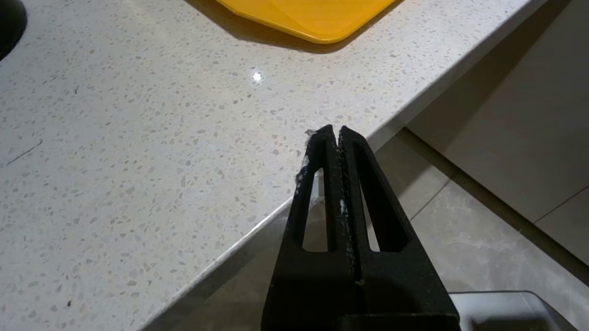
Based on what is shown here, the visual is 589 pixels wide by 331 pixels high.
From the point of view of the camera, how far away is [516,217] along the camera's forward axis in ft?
3.471

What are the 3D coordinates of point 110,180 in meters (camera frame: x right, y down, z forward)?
(-0.118, 0.009, 0.240)

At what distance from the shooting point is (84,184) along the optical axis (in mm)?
239

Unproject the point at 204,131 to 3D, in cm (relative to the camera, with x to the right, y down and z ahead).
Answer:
(-6.3, -2.4, 25.7)

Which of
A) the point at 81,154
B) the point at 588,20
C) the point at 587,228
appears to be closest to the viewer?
the point at 81,154

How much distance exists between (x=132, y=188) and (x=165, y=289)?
2.74 inches

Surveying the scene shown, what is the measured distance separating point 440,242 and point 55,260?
102.5cm

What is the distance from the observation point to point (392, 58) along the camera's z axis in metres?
0.287

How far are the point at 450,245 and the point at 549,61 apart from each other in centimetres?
57.0

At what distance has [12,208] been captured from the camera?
0.760 ft

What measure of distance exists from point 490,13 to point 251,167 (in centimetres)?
24.8

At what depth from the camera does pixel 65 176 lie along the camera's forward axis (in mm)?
242

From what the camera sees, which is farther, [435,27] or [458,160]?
[458,160]

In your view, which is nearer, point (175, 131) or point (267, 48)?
point (175, 131)

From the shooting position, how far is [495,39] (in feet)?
1.030

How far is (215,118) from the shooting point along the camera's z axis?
0.262 metres

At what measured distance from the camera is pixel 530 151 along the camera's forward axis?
83.8 centimetres

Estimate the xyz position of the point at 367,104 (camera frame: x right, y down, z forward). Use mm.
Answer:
(53, -45, 265)

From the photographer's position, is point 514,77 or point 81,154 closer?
point 81,154

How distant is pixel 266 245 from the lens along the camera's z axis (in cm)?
23.9

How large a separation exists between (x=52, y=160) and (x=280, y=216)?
158 mm

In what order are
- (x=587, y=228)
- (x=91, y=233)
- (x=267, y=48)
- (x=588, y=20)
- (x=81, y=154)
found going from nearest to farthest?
(x=91, y=233)
(x=81, y=154)
(x=267, y=48)
(x=588, y=20)
(x=587, y=228)

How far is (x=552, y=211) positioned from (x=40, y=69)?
3.456 ft
